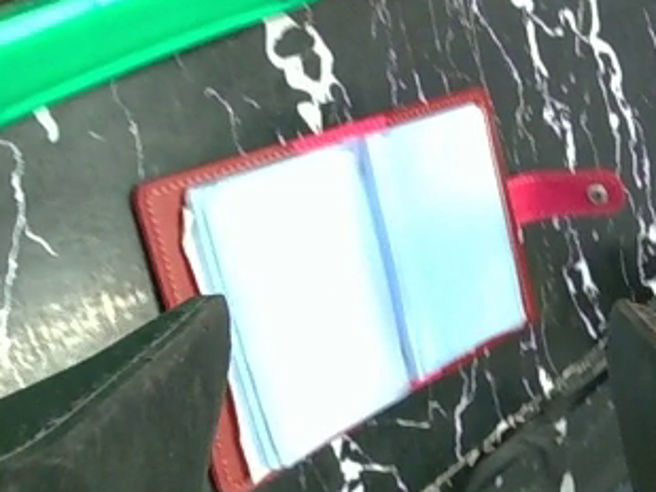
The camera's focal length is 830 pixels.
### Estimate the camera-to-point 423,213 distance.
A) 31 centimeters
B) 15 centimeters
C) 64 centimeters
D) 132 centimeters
A

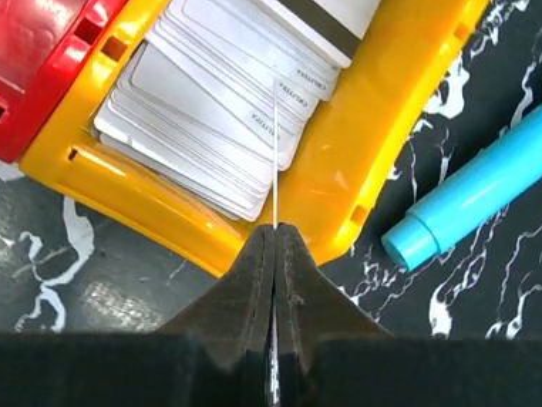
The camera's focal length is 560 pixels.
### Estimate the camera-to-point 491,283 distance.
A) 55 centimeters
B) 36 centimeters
B

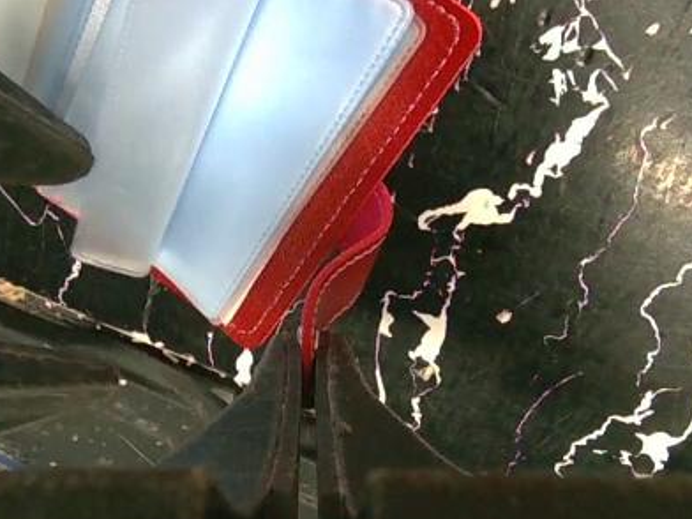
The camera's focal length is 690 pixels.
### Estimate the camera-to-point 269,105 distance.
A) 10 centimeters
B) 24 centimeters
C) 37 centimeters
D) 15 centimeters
D

